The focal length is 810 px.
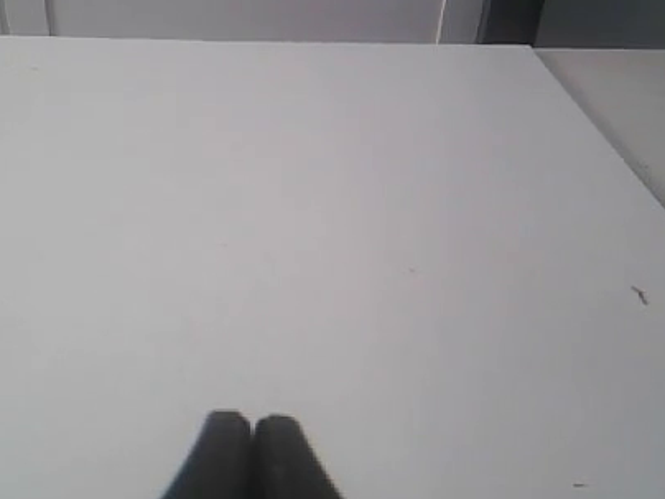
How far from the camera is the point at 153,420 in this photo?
32.9cm

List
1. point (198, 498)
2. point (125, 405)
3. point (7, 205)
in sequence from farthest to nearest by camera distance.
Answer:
point (7, 205), point (125, 405), point (198, 498)

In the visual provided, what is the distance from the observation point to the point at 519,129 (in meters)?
0.563

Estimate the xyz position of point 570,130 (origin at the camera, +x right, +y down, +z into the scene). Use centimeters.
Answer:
(15.8, -7.9, 56.5)

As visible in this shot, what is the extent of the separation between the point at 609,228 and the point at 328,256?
0.160 meters

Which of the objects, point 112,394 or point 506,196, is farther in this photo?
point 506,196

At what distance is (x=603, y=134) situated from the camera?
1.869ft

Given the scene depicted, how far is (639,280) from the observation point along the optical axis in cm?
43.3

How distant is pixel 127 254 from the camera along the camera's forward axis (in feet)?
1.374

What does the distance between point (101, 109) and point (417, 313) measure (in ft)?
0.929

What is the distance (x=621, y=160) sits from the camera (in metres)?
0.534

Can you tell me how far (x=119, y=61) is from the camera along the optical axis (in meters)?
0.618

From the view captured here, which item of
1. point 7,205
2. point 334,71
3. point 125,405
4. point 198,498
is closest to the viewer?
point 198,498

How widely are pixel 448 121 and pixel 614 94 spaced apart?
138 millimetres

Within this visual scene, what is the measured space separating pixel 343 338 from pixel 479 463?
8.6cm

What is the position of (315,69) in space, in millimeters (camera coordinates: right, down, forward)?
(-14, -138, 626)

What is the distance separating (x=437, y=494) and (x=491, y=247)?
17.1 centimetres

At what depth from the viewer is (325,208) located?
0.468 m

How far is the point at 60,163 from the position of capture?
1.605 feet

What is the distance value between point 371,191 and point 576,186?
0.405ft

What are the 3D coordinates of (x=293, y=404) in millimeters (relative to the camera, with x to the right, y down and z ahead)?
(-5, 20, 104)

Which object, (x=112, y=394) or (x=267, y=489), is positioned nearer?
(x=267, y=489)

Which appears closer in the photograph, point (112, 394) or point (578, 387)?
point (112, 394)
